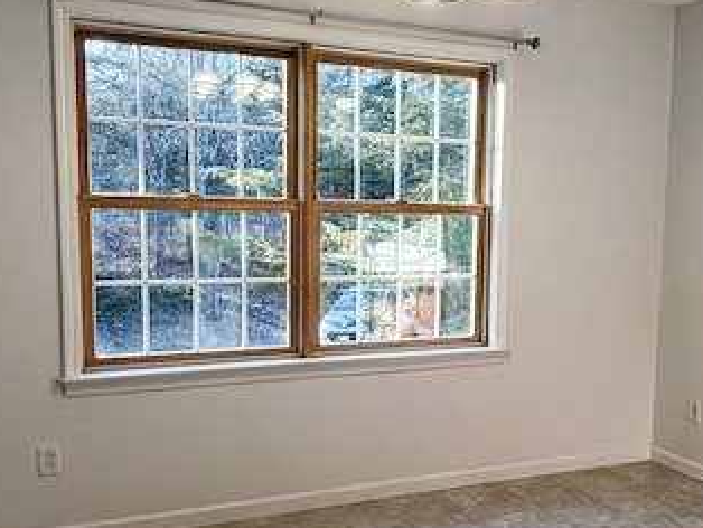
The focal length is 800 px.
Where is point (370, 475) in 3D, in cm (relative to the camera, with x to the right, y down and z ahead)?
(10, 100, 373)

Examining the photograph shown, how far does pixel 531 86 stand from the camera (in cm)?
389

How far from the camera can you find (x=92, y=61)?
3.28 m

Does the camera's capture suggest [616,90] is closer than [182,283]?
No

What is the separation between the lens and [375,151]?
3.72 metres

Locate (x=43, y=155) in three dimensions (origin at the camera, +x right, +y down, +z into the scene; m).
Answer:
(-1.15, -0.40, 3.15)

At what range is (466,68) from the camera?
387cm

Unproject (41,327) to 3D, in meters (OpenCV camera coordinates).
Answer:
(-1.19, 0.25, 3.18)

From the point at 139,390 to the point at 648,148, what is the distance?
281cm

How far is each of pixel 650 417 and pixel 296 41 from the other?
9.00ft

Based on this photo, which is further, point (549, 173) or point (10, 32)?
point (549, 173)

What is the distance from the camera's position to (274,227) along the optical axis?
357 cm

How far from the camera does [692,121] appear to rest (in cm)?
404

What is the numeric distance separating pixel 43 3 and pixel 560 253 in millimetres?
2552

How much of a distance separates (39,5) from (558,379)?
289 cm

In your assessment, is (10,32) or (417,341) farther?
(417,341)

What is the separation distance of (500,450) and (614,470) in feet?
2.23

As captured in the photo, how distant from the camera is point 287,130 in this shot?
3.56m

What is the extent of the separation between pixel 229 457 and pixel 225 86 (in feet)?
5.20

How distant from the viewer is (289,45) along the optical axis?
351cm

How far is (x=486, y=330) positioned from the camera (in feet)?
13.0
